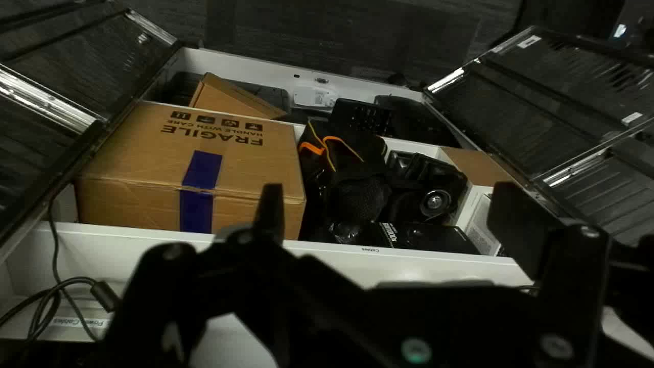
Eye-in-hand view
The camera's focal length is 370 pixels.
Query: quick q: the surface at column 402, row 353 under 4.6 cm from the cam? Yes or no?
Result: no
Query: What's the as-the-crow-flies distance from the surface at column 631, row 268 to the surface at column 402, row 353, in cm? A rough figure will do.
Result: About 9 cm.
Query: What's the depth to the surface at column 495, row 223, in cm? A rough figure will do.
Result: Roughly 16 cm.
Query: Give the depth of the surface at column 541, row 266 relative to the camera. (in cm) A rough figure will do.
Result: About 13 cm.
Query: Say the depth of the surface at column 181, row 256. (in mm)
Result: Roughly 101 mm from the viewpoint.
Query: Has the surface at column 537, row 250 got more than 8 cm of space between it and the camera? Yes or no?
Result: yes
